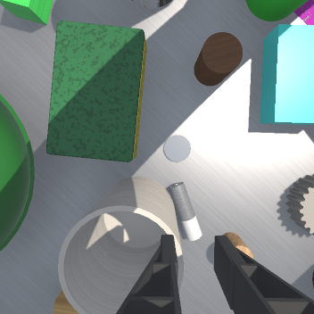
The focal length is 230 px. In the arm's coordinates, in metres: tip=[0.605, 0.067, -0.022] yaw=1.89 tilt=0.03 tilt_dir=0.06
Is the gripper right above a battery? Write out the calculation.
Battery: at (185, 211)
Where the gripper would land: (181, 206)
Offset right in the picture ≈ 0.004 m
Offset up in the picture ≈ -0.003 m
Picture right, in the arm's axes = (cos(yaw), sin(yaw)) = (cos(1.89), sin(1.89)) = (-0.314, 0.949)
Picture up, in the arm's axes = (-sin(yaw), cos(yaw)) = (-0.949, -0.314)
Move = offset right * picture right + offset up * picture up = 0.004 * (-0.314, 0.949) + (-0.003) * (-0.949, -0.314) = (0.002, 0.005) m
Target = tip + move = (0.605, 0.067) + (0.002, 0.005) = (0.607, 0.072) m
Length of the move = sqrt(0.002^2 + 0.005^2) = 0.005 m
Lined up (within 0.02 m)? 0.005 < 0.02, so yes
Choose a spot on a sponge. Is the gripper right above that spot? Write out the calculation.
Sponge: at (96, 91)
Where the gripper would land: (181, 206)
Offset right in the picture ≈ -0.069 m
Offset up in the picture ≈ 0.094 m
Picture right, in the arm's axes = (cos(yaw), sin(yaw)) = (cos(1.89), sin(1.89)) = (-0.314, 0.949)
Picture up, in the arm's axes = (-sin(yaw), cos(yaw)) = (-0.949, -0.314)
Move = offset right * picture right + offset up * picture up = -0.069 * (-0.314, 0.949) + 0.094 * (-0.949, -0.314) = (-0.068, -0.095) m
Target = tip + move = (0.605, 0.067) + (-0.068, -0.095) = (0.537, -0.028) m
Length of the move = sqrt((-0.068)^2 + (-0.095)^2) = 0.117 m
Lined up (within 0.02 m)? 0.117 >= 0.02, so no
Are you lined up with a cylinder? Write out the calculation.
Cylinder: at (217, 58)
Where the gripper would land: (181, 206)
Offset right in the picture ≈ 0.022 m
Offset up in the picture ≈ 0.118 m
Picture right, in the arm's axes = (cos(yaw), sin(yaw)) = (cos(1.89), sin(1.89)) = (-0.314, 0.949)
Picture up, in the arm's axes = (-sin(yaw), cos(yaw)) = (-0.949, -0.314)
Move = offset right * picture right + offset up * picture up = 0.022 * (-0.314, 0.949) + 0.118 * (-0.949, -0.314) = (-0.119, -0.016) m
Target = tip + move = (0.605, 0.067) + (-0.119, -0.016) = (0.486, 0.051) m
Length of the move = sqrt((-0.119)^2 + (-0.016)^2) = 0.120 m
Lined up (within 0.02 m)? 0.120 >= 0.02, so no
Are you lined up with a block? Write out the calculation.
Block: at (298, 75)
Where the gripper would land: (181, 206)
Offset right in the picture ≈ 0.090 m
Offset up in the picture ≈ 0.112 m
Picture right, in the arm's axes = (cos(yaw), sin(yaw)) = (cos(1.89), sin(1.89)) = (-0.314, 0.949)
Picture up, in the arm's axes = (-sin(yaw), cos(yaw)) = (-0.949, -0.314)
Move = offset right * picture right + offset up * picture up = 0.090 * (-0.314, 0.949) + 0.112 * (-0.949, -0.314) = (-0.135, 0.050) m
Target = tip + move = (0.605, 0.067) + (-0.135, 0.050) = (0.470, 0.117) m
Length of the move = sqrt((-0.135)^2 + 0.050^2) = 0.144 m
Lined up (within 0.02 m)? 0.144 >= 0.02, so no
